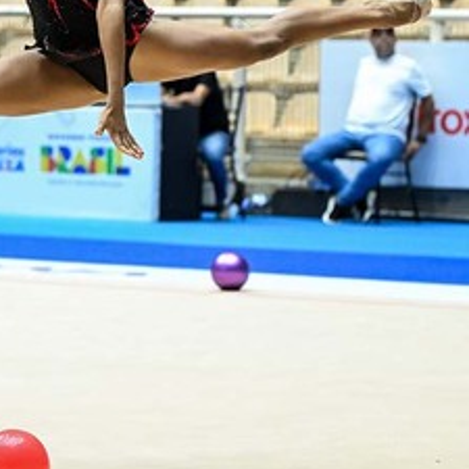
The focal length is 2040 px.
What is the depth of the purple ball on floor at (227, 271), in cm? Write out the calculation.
Endpoints: (229, 251), (230, 292)
Physical size ~ 21.9 cm
Size in the image = sqrt((230 - 229)**2 + (292 - 251)**2) = 41 px
Distance from the camera = focal length * physical size / size in the image = 2040 * 21.9 / 41 = 1089.7 cm
